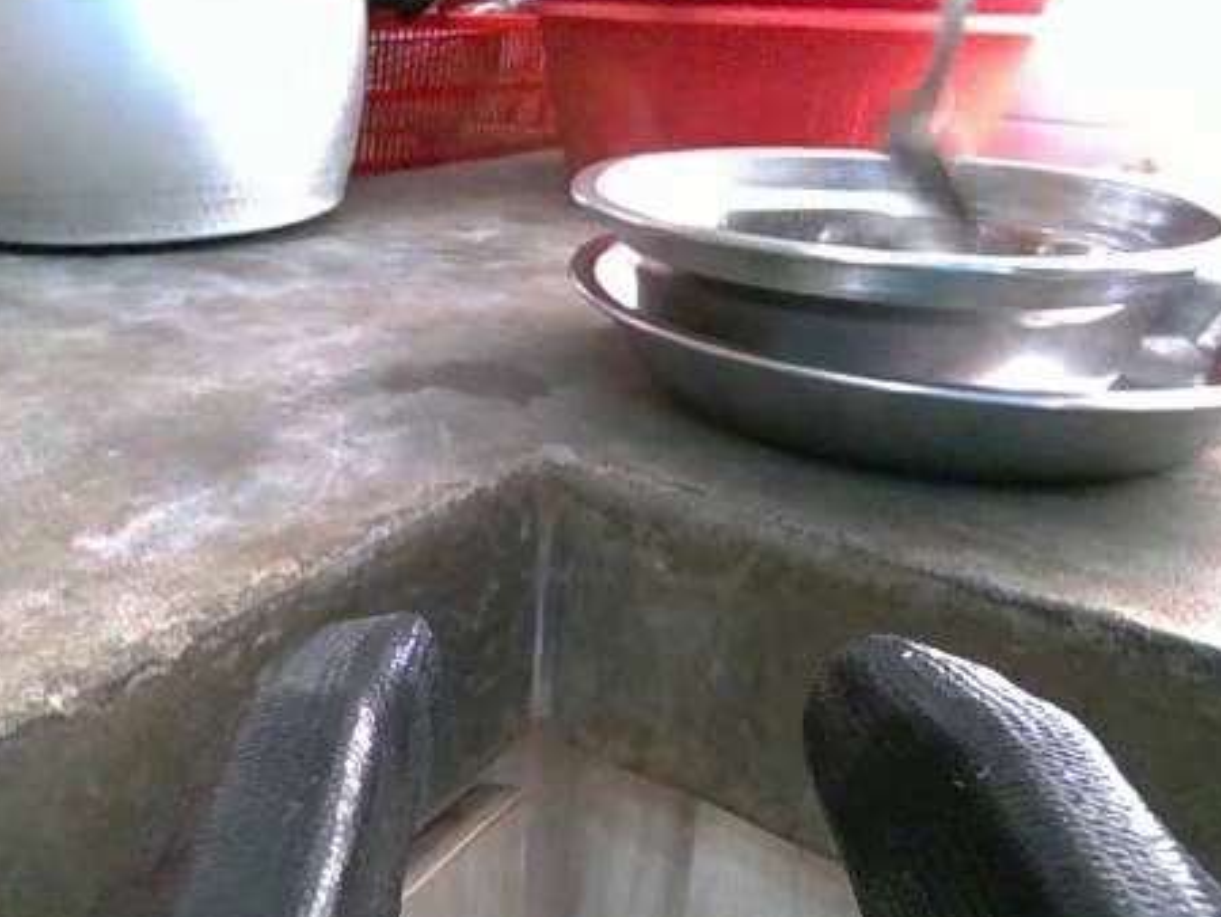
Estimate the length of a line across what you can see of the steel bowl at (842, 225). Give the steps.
True size ≈ 12.8 cm
Endpoints: (588, 207), (1210, 252)
Size in the image = √((1210 − 588)² + (252 − 207)²) = 624 px
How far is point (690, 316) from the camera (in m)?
0.25
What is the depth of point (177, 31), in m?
0.37
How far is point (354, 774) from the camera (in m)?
0.07
